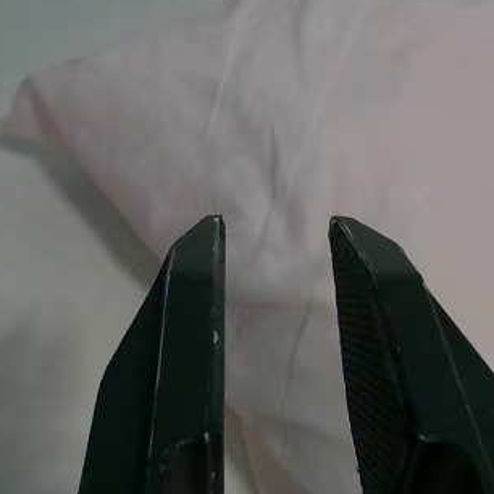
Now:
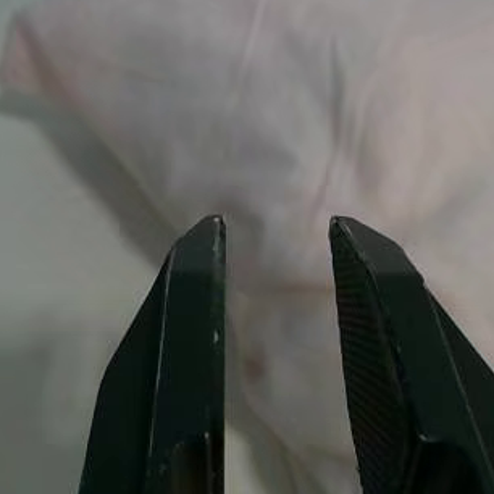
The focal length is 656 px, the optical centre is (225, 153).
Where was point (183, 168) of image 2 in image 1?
[161, 211]
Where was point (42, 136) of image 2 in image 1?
[38, 166]
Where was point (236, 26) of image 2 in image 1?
[202, 105]
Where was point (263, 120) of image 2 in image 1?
[221, 180]
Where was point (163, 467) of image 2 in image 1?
on the gripper
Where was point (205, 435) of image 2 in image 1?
on the gripper
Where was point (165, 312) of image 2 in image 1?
on the gripper
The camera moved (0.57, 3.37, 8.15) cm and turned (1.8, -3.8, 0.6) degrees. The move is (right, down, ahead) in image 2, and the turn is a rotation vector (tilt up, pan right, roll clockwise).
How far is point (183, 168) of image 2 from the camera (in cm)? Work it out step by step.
Same point in image 1: (161, 211)
Lens distortion: small
With the camera's turn undone = (161, 211) rotated by (-1.8, 3.8, -0.6) degrees = (205, 232)
Parallax in y = 232 - 168 = 64 px
Pixels from centre = 232 - 153 = 79 px
Depth = (focal length * move down - pixels from centre * move ahead) / parallax = (656 * 3.37 - 79 * 8.15) / 64 = (2210.72 - 643.85) / 64 = 1566.87 / 64 = 24.5 cm
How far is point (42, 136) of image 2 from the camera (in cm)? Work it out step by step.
Same point in image 1: (38, 166)
Lens distortion: small
With the camera's turn undone = (38, 166) rotated by (-1.8, 3.8, -0.6) degrees = (84, 188)
Parallax in y = 188 - 136 = 52 px
Pixels from centre = 188 - 153 = 35 px
Depth = (focal length * move down - pixels from centre * move ahead) / parallax = (656 * 3.37 - 35 * 8.15) / 52 = (2210.72 - 285.25) / 52 = 1925.47 / 52 = 37.0 cm
